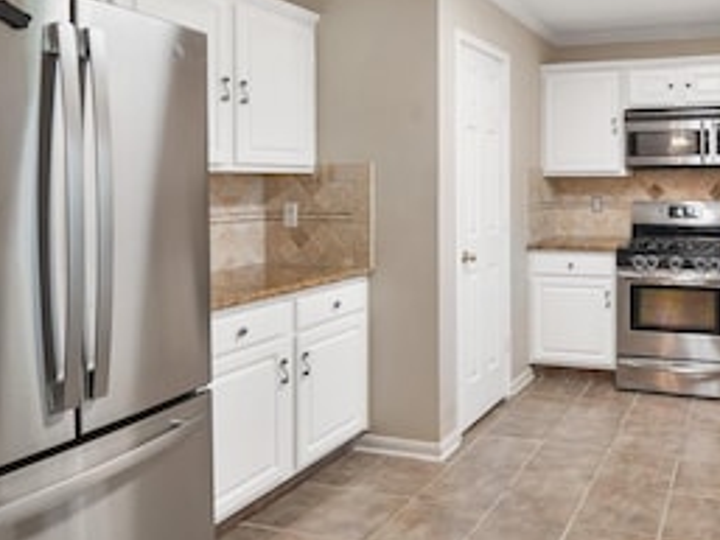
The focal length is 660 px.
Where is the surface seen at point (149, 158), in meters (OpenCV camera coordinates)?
(-0.53, -0.33, 2.06)

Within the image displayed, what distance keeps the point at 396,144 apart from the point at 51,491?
1.93m

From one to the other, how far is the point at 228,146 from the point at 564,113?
2464 millimetres

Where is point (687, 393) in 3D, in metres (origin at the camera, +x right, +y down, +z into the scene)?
(2.02, 0.78, 3.85)

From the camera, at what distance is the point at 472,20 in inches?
133

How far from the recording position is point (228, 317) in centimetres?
272

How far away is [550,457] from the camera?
3263mm

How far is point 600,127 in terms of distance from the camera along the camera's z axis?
4.29m

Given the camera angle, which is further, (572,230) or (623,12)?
(572,230)

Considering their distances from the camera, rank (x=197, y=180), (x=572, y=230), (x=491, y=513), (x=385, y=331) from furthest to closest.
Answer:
(x=572, y=230) > (x=385, y=331) > (x=491, y=513) > (x=197, y=180)

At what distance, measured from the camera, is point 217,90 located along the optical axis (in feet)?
9.62

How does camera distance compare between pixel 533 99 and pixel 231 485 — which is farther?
pixel 533 99

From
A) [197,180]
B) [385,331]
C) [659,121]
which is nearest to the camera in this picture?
[197,180]

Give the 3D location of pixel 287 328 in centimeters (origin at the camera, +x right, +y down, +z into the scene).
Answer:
(-24, 21, 299)

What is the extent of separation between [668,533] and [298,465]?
5.02 feet

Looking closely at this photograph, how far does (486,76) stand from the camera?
3621mm

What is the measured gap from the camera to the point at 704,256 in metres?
3.85

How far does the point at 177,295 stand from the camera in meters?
2.19

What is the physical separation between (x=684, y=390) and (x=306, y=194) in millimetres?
2527

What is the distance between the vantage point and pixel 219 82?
116 inches

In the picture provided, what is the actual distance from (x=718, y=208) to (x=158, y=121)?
367cm

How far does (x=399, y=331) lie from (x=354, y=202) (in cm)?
67

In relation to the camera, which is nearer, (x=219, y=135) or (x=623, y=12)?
(x=219, y=135)
